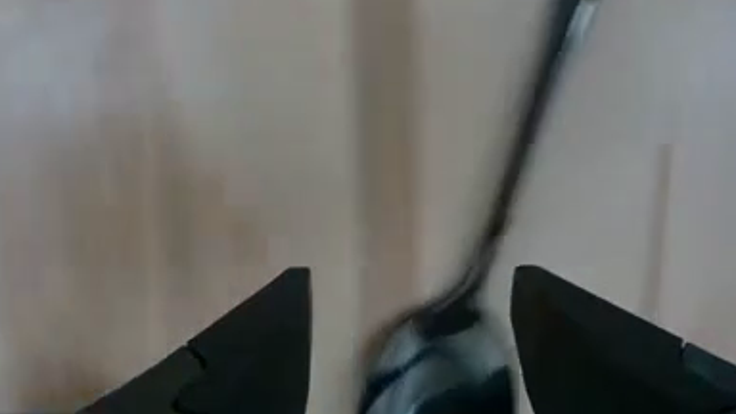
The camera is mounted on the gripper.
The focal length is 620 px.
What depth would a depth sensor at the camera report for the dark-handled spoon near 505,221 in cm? 16.0 centimeters
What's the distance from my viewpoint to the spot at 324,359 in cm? 15.9 centimeters
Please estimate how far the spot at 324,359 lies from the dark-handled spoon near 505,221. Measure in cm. 5.8 centimeters
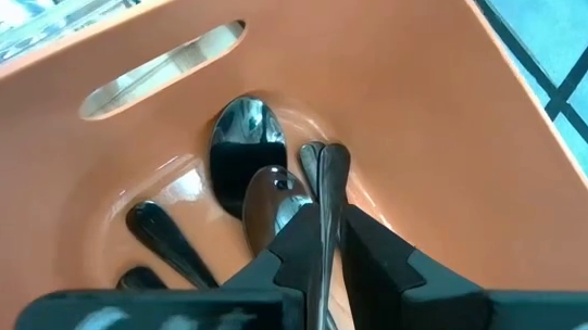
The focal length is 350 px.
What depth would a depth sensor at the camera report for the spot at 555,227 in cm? 14.1 centimeters
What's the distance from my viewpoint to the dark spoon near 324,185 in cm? 20.9 centimeters
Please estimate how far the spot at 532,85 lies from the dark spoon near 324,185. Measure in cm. 164.9 centimeters
